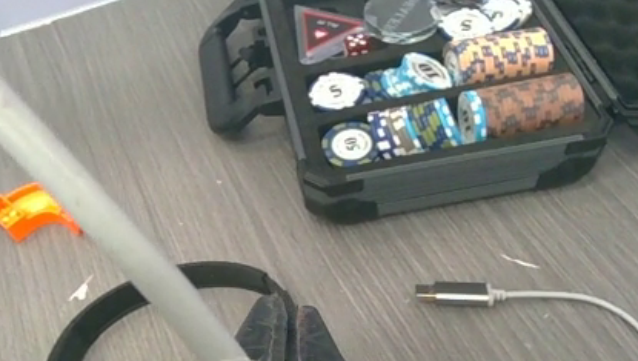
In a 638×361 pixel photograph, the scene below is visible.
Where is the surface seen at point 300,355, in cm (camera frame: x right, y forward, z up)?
(-0.3, 10.5, -2.8)

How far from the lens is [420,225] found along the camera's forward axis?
46.2cm

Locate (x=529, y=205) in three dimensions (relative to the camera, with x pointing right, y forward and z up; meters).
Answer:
(0.147, 0.469, -0.018)

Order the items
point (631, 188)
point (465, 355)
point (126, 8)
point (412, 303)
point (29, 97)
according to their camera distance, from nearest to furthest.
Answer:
point (465, 355)
point (412, 303)
point (631, 188)
point (29, 97)
point (126, 8)

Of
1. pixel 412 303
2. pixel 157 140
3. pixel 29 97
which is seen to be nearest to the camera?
pixel 412 303

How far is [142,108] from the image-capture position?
1.833ft

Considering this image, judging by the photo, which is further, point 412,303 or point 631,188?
point 631,188

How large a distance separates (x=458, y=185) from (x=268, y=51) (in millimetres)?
189

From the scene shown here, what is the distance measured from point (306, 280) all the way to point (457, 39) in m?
0.214

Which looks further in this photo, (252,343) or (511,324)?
(511,324)

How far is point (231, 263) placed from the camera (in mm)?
422

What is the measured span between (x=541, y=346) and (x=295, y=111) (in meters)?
0.223

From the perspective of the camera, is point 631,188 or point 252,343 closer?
point 252,343

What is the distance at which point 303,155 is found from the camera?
44.1 cm

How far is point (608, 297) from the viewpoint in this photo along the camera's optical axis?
16.42 inches

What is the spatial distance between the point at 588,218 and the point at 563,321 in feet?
0.283

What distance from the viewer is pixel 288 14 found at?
0.556 metres

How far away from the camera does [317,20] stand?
53.9 centimetres

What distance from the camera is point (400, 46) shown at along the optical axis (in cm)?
50.6

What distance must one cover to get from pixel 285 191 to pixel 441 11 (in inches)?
7.33

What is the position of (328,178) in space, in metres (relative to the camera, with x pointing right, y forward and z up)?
(0.006, 0.427, 0.000)

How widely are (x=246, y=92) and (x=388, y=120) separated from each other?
0.149 metres

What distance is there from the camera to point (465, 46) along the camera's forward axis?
1.560 ft
